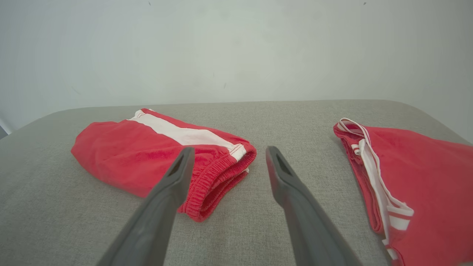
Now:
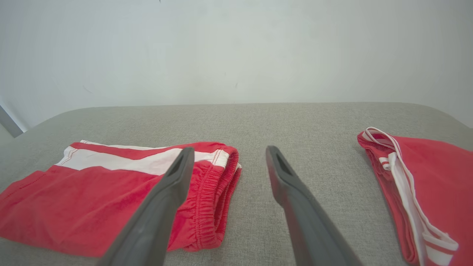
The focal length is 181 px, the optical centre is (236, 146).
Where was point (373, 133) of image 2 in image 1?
[346, 124]
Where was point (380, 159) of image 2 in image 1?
[352, 145]
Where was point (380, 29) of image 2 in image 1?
[357, 32]
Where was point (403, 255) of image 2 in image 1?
[371, 226]
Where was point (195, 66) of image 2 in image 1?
[185, 66]
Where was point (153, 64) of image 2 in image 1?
[143, 64]
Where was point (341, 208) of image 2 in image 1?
[318, 189]
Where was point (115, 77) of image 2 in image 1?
[104, 78]
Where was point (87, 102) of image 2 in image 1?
[75, 103]
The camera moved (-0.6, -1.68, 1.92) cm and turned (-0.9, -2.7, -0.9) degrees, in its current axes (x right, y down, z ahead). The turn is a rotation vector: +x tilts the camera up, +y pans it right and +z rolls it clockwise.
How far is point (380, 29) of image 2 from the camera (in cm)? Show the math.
Same point in image 1: (357, 32)
Lens distortion: too large to triangulate
Depth ≈ 42.0 cm
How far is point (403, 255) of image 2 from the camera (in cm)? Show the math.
Same point in image 1: (371, 226)
Lens distortion: too large to triangulate
Depth ≈ 15.2 cm
